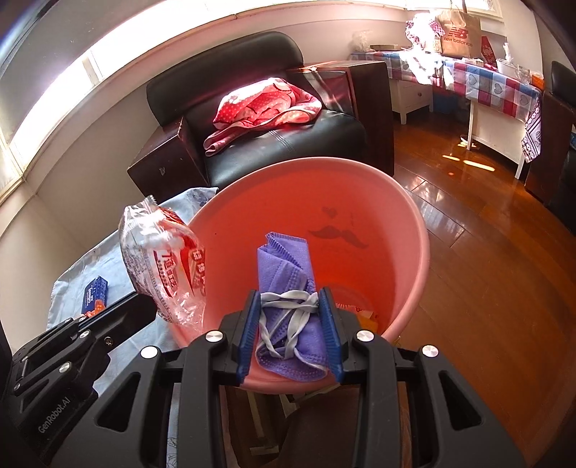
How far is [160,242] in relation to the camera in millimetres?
102

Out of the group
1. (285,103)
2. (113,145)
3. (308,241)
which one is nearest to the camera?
(308,241)

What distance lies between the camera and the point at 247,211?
0.261 meters

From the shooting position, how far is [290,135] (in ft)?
2.239

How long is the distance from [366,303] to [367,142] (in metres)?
0.623

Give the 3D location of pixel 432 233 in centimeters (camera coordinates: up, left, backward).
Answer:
(1.4, -51.9, -68.3)

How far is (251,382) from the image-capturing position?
102 mm

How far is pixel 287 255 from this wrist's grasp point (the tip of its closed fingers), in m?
0.026

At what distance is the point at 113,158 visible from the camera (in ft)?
2.960

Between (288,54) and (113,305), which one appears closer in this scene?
(113,305)

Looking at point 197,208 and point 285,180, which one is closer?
point 285,180

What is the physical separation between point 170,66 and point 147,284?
4.070 ft

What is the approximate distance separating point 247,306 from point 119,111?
4.289ft

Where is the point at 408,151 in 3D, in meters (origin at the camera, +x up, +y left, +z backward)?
(0.472, -0.654, -1.028)

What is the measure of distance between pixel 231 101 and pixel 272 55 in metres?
0.435

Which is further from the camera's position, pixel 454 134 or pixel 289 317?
pixel 454 134

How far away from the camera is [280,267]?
5.03 inches

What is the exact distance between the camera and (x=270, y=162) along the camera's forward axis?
642mm

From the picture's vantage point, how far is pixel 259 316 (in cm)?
11.1

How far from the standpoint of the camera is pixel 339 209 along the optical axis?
0.262m

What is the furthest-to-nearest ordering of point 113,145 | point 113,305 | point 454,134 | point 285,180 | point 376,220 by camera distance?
point 454,134, point 113,145, point 285,180, point 376,220, point 113,305

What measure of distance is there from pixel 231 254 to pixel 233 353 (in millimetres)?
196

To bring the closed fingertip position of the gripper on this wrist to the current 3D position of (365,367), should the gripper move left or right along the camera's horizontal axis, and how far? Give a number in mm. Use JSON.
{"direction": "right", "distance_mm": 25}

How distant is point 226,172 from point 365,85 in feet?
1.783

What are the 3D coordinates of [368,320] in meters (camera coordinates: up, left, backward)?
(-0.110, -0.105, -0.266)

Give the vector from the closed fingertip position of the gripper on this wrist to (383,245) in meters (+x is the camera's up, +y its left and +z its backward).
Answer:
(0.028, -0.101, -0.096)

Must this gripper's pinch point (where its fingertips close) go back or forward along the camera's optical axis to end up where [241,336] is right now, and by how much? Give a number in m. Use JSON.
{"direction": "back", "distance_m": 0.049}
